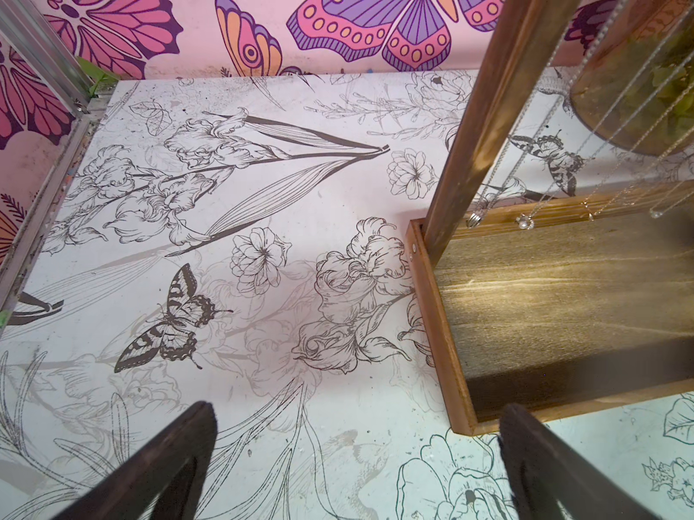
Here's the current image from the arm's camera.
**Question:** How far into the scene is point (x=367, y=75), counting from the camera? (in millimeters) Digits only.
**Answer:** 384

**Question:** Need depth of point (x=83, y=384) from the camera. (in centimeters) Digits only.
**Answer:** 23.0

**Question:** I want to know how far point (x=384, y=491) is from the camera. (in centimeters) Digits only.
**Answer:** 19.6

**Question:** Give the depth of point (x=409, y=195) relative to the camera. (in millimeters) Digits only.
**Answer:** 299

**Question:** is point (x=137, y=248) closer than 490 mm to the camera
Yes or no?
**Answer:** yes

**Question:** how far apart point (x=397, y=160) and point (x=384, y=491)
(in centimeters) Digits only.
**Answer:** 27.9

